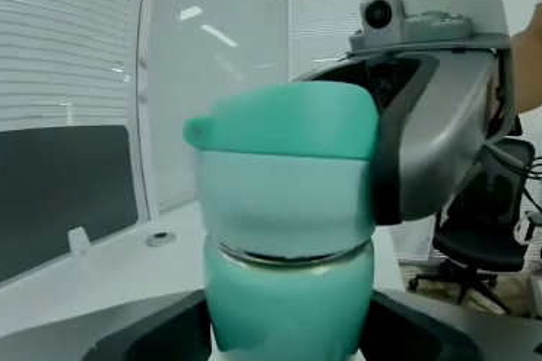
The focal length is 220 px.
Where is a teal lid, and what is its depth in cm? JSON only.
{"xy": [303, 119], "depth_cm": 4.8}
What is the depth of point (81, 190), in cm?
34.5
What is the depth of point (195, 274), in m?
0.332
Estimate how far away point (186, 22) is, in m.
0.586
